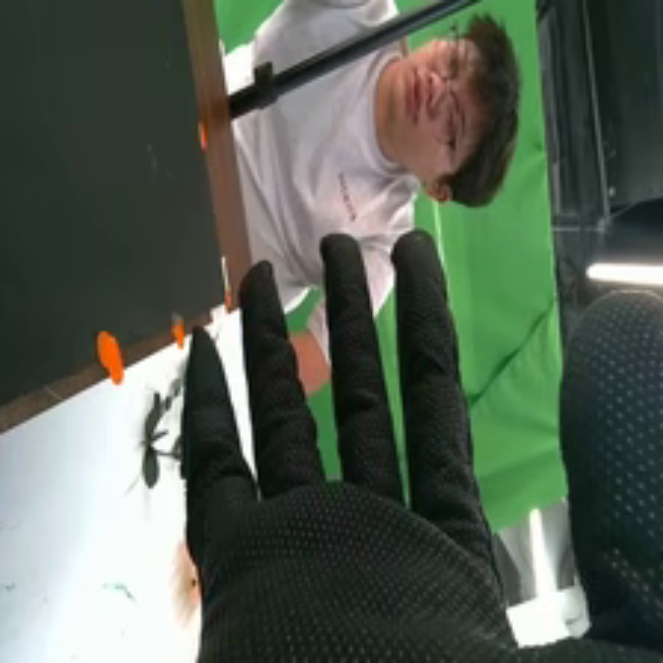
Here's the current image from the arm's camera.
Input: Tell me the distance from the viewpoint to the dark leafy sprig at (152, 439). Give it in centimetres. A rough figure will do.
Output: Maybe 24 cm.
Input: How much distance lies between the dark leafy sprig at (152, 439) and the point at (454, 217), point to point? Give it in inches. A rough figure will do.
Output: My estimate is 56 in.
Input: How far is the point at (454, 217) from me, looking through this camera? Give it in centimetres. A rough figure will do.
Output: Estimated at 146 cm.
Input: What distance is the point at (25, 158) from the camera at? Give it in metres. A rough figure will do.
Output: About 0.17 m.
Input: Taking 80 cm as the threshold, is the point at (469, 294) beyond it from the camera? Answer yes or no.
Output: Yes
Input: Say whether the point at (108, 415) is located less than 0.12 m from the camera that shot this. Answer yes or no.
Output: No
